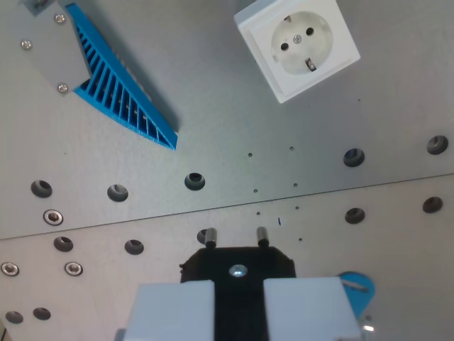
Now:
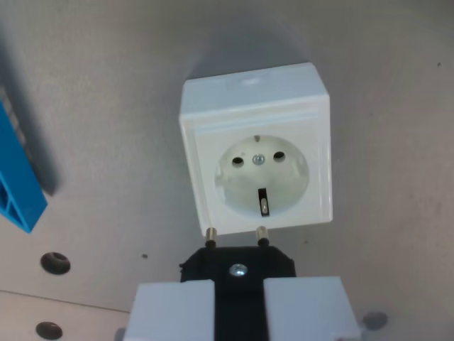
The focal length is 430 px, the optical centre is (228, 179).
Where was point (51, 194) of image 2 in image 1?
[177, 131]
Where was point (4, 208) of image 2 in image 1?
[156, 138]
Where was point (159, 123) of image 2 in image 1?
[227, 52]
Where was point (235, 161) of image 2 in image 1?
[283, 48]
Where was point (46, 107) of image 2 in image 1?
[157, 70]
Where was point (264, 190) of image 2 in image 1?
[308, 59]
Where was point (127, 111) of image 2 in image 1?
[205, 52]
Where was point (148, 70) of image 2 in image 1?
[209, 19]
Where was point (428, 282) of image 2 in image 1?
out of view
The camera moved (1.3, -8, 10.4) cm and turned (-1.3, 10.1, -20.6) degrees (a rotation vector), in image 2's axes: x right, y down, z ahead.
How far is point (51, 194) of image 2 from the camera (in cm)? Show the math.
Same point in image 1: (177, 131)
Lens distortion: small
Without the rotation = (177, 131) rotated by (1.3, -10.1, 20.6) degrees = (122, 90)
Shift in y = 90 - 194 = -104 px
Pixels from centre = 90 - 179 = -89 px
Depth = (focal length * move down - pixels from centre * move ahead) / shift = (430 * (-8) - (-89) * 10.4) / (-104) = (-3440 - (-925.6)) / (-104) = -2514.4 / (-104) = 24.2 cm
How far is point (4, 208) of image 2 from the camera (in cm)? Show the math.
Same point in image 1: (156, 138)
Lens distortion: small
Without the rotation = (156, 138) rotated by (1.3, -10.1, 20.6) degrees = (98, 89)
Shift in y = 89 - 208 = -119 px
Pixels from centre = 89 - 179 = -90 px
Depth = (focal length * move down - pixels from centre * move ahead) / shift = (430 * (-8) - (-90) * 10.4) / (-119) = (-3440 - (-936)) / (-119) = -2504 / (-119) = 21.0 cm
